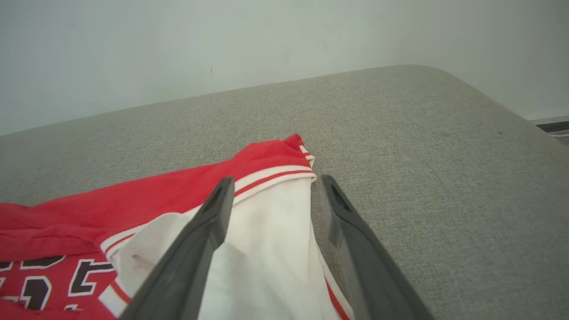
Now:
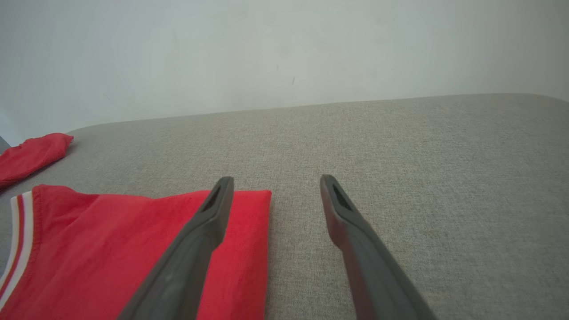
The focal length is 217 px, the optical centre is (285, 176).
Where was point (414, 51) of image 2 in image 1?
[314, 33]
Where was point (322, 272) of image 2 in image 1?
hidden
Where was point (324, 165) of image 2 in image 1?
[213, 142]
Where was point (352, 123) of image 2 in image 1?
[248, 103]
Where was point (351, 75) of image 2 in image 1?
[263, 59]
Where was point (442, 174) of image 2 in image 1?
[307, 137]
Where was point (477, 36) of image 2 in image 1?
[365, 16]
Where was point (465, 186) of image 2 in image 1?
[322, 145]
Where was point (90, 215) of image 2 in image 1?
out of view
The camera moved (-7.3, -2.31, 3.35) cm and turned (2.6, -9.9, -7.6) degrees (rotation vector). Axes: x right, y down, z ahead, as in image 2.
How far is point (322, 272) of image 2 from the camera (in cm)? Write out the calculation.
Same point in image 1: hidden, so can't triangulate
Estimated depth ≈ 14.5 cm
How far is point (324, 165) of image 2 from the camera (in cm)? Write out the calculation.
Same point in image 1: (213, 142)
Lens distortion: small
With the camera's turn undone = (213, 142) rotated by (-2.6, 9.9, 7.6) degrees = (257, 147)
Disparity in x = 257 − 324 = -67 px
Pixels from centre = 257 − 285 = -28 px
Depth = (focal length × move right − pixels from centre × move ahead) ÷ disparity = (217 × (-7.3) − (-28) × 3.35) ÷ (-67) = (-1584.1 − (-93.8)) ÷ (-67) = -1490.3 ÷ (-67) = 22.2 cm
